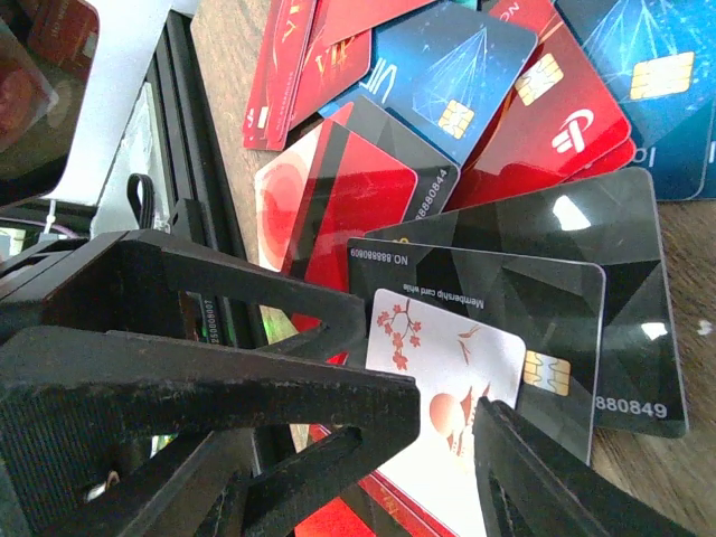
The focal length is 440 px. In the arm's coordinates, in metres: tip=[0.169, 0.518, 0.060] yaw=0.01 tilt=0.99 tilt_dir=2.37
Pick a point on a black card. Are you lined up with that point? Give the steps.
Black card: at (627, 257)
Spot straight below the gripper: (363, 426)
Error right in the image ≈ 0.045 m
Error up in the image ≈ 0.035 m
Image right, in the arm's axes = (cos(yaw), sin(yaw)) = (cos(0.01), sin(0.01)) = (1.000, 0.010)
Image up, in the arm's axes = (-sin(yaw), cos(yaw)) = (-0.010, 1.000)
Move = error right · image right + error up · image up = 0.045 · (1.000, 0.010) + 0.035 · (-0.010, 1.000) = (0.045, 0.035) m
New position = tip + move = (0.169, 0.518) + (0.045, 0.035) = (0.214, 0.553) m
Distance to move = √(0.045² + 0.035²) = 0.057 m
Lined up (within 0.02 m)? 0.057 ≥ 0.02, so no
